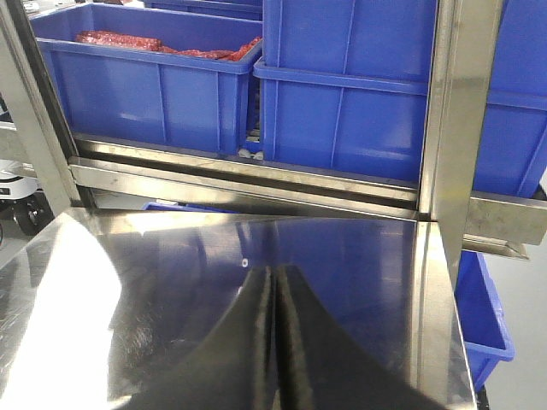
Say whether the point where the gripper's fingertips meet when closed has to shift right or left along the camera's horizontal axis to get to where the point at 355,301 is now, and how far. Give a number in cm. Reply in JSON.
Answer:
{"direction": "right", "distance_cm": 9.4}

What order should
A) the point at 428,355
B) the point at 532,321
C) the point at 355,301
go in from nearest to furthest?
the point at 428,355, the point at 355,301, the point at 532,321

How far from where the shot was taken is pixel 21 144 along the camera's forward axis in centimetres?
77.0

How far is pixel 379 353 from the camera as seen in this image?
0.432 metres

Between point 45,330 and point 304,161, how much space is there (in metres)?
0.445

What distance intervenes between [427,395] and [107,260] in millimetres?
437

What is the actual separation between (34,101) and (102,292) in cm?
32.9

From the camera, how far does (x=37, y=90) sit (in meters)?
0.649

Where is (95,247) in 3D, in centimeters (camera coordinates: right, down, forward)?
(-26.4, 8.1, 62.8)

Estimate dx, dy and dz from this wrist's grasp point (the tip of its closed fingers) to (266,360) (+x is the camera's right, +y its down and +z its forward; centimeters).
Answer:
(-0.2, 0.5, -3.3)

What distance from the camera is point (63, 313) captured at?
0.513m

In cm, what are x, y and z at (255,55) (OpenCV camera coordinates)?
(-3.1, -22.8, 70.1)

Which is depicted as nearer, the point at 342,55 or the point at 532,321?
the point at 342,55

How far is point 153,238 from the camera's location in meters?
0.634

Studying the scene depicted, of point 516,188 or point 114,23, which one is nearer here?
point 516,188

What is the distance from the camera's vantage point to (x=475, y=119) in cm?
51.8

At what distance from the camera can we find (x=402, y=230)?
23.66 inches

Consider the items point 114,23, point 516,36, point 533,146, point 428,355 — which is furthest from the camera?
point 114,23

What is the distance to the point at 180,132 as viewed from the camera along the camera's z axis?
0.742 metres

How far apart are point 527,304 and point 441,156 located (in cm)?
129.0

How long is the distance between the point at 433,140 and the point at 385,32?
0.544 ft

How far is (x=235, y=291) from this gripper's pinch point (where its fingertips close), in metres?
0.417

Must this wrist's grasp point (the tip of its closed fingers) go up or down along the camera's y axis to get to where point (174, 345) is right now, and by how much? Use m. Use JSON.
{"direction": "down", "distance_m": 0.136}

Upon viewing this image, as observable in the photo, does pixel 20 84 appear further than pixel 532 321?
No

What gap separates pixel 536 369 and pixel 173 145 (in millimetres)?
1309

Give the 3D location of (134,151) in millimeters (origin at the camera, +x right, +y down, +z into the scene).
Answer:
(-237, -69, 722)

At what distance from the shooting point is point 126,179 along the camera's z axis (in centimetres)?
71.1
